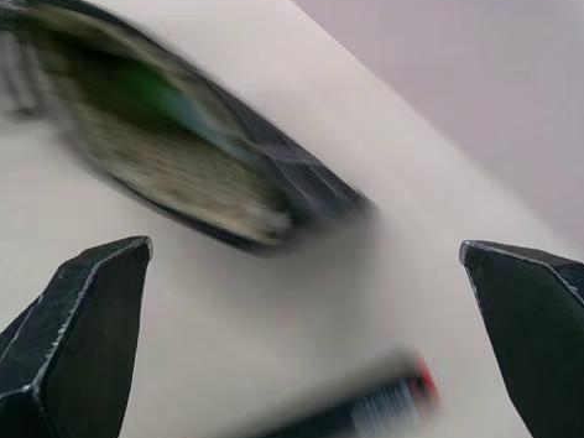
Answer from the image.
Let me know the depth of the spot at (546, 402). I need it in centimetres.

7.8 centimetres.

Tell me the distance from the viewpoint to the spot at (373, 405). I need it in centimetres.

19.2 centimetres.

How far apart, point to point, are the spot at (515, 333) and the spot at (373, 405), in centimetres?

11.7 centimetres.

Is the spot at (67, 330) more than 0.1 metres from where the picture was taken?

Nope.

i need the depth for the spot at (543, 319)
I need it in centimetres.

7.8 centimetres.

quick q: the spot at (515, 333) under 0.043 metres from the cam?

Nope.

